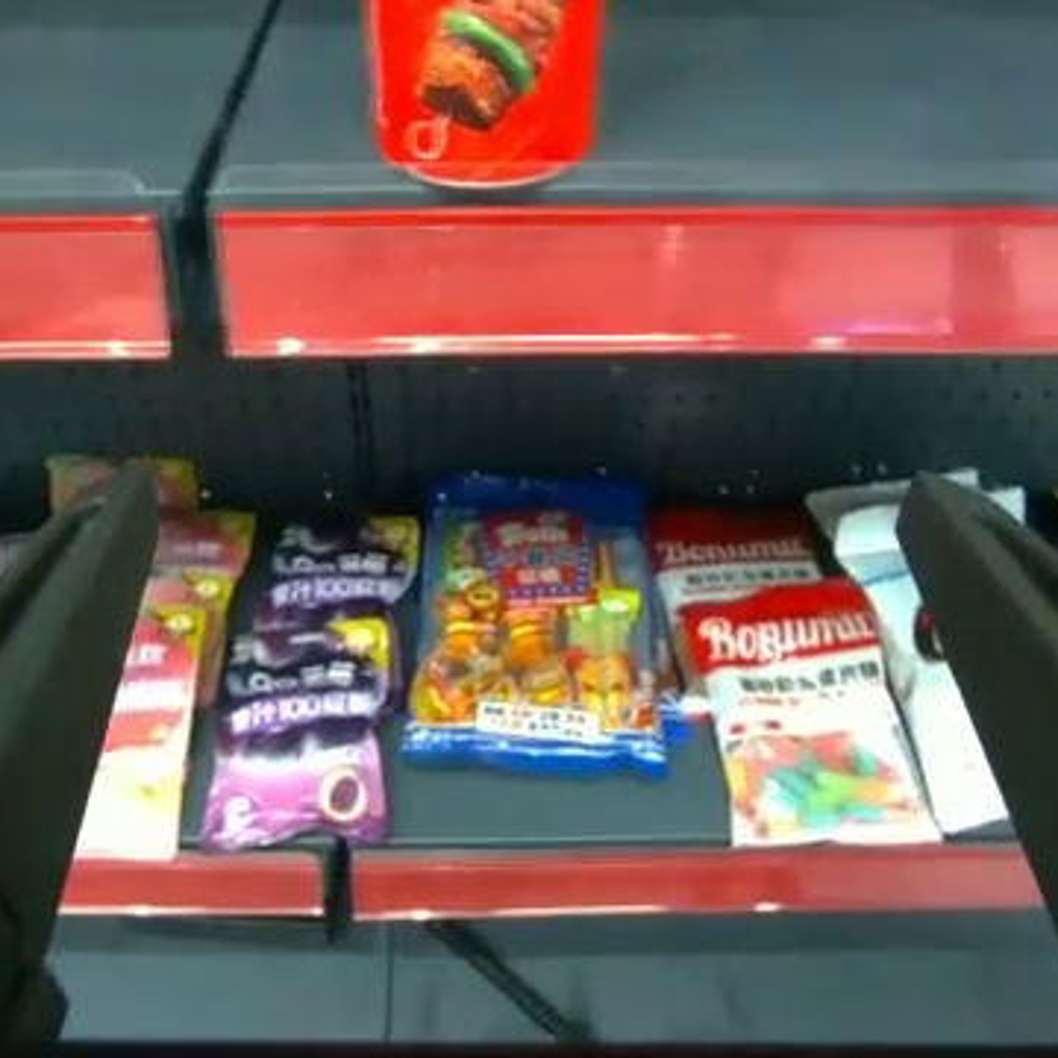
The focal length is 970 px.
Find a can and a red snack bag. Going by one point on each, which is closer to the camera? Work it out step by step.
Can: pixel (486, 63), depth ≈ 24.9 cm
Red snack bag: pixel (789, 645), depth ≈ 61.5 cm
Compare the depths: 24.9 < 61.5
Closer to the camera: can
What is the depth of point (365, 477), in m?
0.740
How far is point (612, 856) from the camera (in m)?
0.569
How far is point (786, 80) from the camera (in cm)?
31.8
